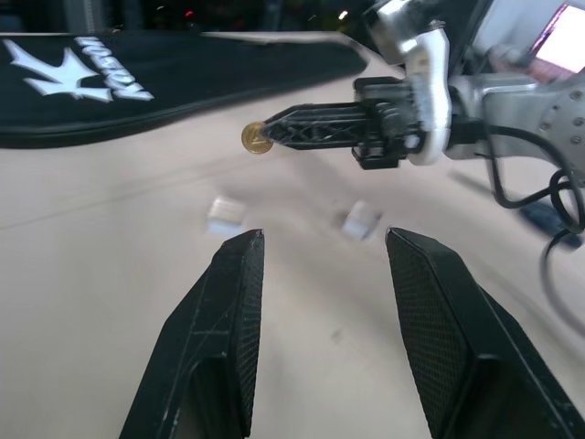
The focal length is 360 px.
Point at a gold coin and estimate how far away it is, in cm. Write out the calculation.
Location: (258, 138)
Opposite edges: (248, 123), (262, 153)
Size in the image = √((262 - 248)² + (153 - 123)²) = 33 px
Actual size ≈ 2.4 cm
Depth = focal length · actual size / size in the image = 360 · 2.4 / 33 = 26.2 cm
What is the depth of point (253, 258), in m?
0.082
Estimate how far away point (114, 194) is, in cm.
31.7
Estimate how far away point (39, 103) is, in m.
0.364
